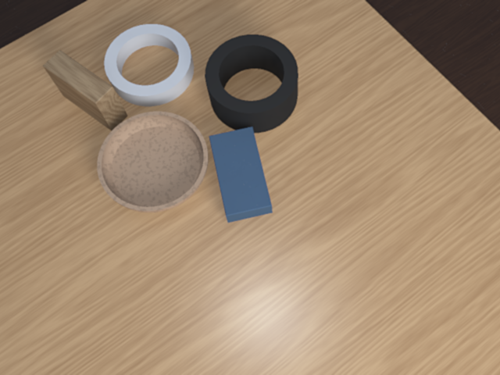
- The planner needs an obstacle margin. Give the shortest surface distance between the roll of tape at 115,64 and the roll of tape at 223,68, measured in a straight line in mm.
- Approximately 27 mm
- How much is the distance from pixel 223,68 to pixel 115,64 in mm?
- Approximately 134 mm
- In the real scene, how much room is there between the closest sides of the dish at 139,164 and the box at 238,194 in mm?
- Approximately 5 mm
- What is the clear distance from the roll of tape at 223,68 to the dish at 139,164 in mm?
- Approximately 32 mm
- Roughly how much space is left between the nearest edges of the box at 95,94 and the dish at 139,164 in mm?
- Approximately 11 mm
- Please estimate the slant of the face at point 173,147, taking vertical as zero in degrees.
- Approximately 90 deg
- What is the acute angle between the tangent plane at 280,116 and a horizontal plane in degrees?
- Approximately 90 deg
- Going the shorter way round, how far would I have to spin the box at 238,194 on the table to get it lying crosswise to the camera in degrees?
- Approximately 78 deg
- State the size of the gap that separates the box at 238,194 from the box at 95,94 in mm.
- Approximately 110 mm
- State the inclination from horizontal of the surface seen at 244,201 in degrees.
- Approximately 0 deg
